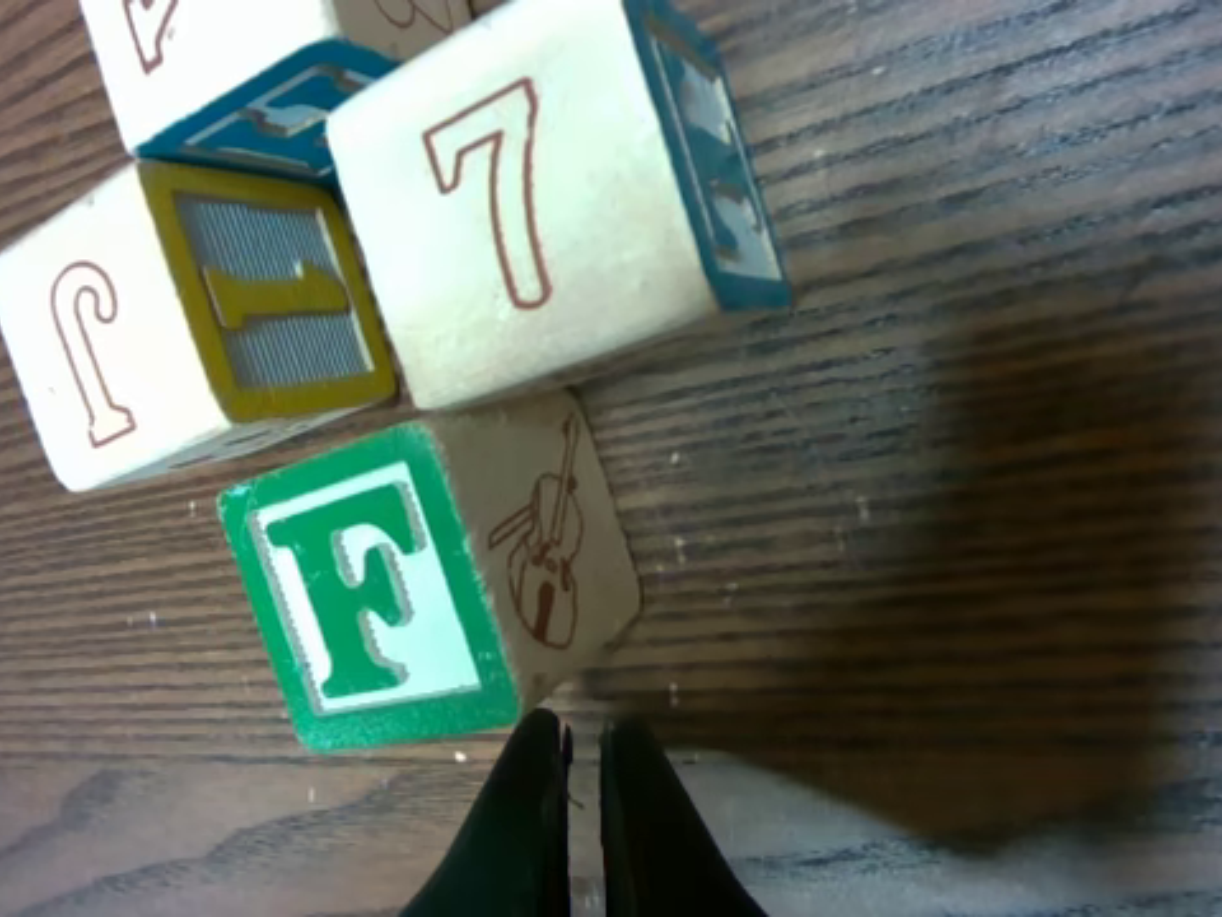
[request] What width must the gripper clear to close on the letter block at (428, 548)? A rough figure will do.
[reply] Roughly 41 mm
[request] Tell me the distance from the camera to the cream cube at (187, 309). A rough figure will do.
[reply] Roughly 86 mm
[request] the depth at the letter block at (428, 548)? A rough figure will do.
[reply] Roughly 78 mm
